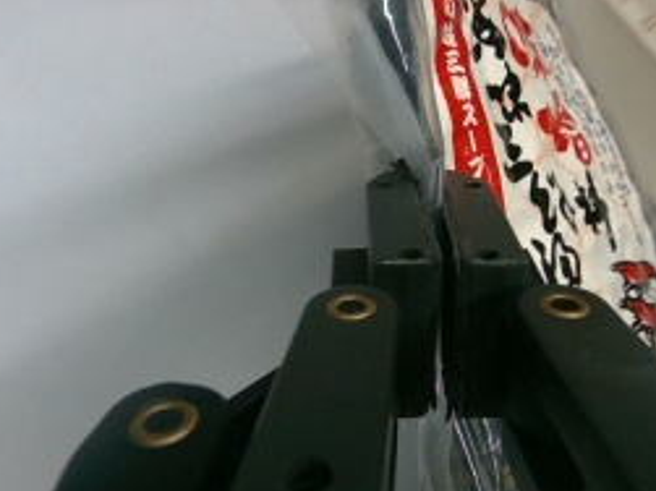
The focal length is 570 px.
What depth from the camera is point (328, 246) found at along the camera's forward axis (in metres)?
0.18

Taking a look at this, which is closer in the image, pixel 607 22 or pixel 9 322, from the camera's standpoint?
pixel 9 322

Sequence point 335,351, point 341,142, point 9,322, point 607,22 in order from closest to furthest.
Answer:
point 335,351, point 9,322, point 341,142, point 607,22

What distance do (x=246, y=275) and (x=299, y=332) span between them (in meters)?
0.10

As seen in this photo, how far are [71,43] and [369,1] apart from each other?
0.11 m

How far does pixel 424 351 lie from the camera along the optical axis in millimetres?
85

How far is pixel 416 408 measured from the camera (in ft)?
0.28

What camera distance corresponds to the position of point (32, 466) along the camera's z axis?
0.13m

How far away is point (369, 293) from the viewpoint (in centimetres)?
8.0

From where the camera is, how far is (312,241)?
0.587 ft

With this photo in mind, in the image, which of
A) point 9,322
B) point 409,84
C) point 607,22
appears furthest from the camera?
point 607,22

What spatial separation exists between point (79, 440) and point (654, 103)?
0.24 m

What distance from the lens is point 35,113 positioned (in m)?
0.17

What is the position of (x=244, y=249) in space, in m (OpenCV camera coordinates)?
(-0.024, 0.001, 0.170)

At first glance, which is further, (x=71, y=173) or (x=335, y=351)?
(x=71, y=173)

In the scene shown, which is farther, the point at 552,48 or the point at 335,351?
the point at 552,48

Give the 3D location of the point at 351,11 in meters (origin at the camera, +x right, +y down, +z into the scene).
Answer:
(0.005, -0.050, 0.120)

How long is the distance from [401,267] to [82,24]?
0.15 meters

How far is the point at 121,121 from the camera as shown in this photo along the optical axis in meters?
0.18

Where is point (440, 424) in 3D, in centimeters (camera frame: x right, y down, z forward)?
(2.0, 3.1, 9.7)

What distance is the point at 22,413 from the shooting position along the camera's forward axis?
0.13 metres

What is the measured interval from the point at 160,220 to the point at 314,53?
3.75 inches

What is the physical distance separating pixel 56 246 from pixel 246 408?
104mm
